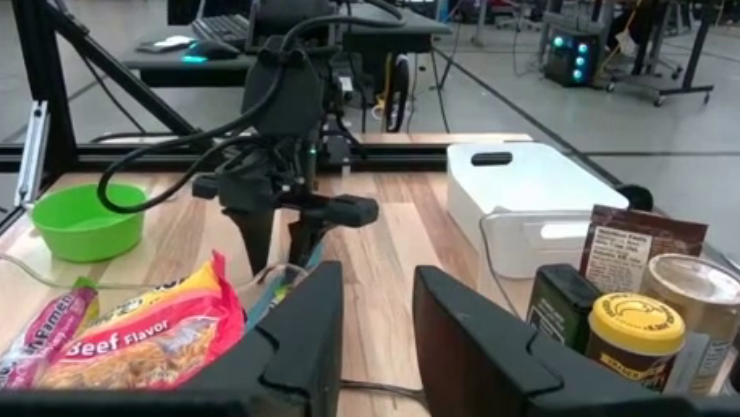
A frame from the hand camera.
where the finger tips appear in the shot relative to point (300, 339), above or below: above
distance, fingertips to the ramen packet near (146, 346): 7.8 inches
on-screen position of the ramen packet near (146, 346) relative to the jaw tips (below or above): below
